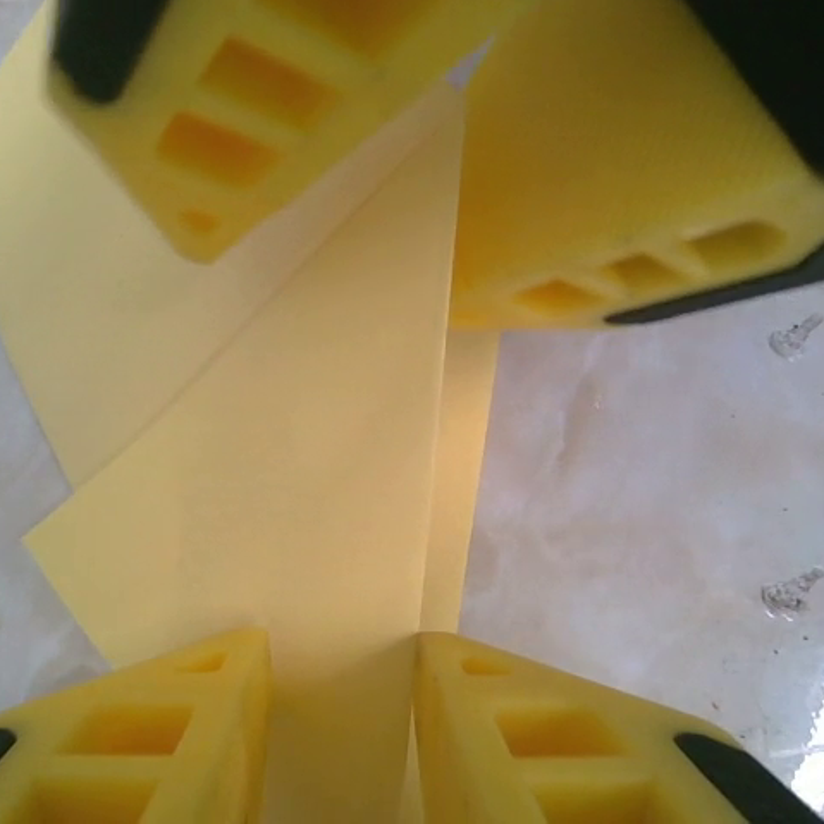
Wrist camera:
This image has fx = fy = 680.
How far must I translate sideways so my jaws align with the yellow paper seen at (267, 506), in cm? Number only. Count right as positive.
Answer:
-1.4
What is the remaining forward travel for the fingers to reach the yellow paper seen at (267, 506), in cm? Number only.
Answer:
3.6
